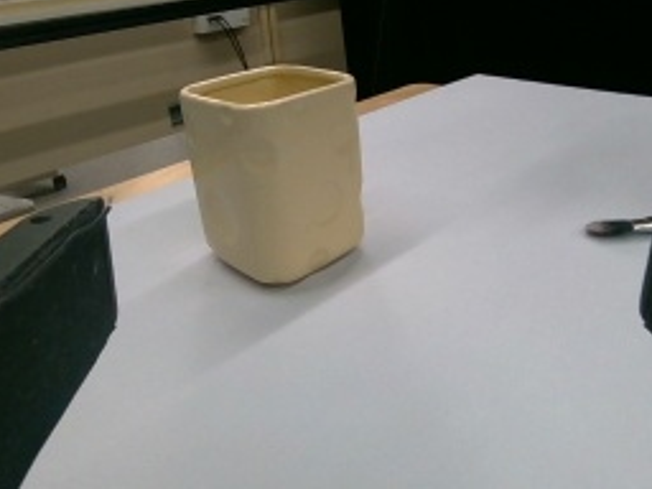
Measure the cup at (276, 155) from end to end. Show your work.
Physical size ≈ 13.7 cm
Edge pixels: (264, 66), (294, 281)
Size in the image = √((294 - 264)² + (281 - 66)²) = 217 px
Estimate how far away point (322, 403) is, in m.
0.23
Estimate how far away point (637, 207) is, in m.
0.37
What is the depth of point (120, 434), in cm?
22.8
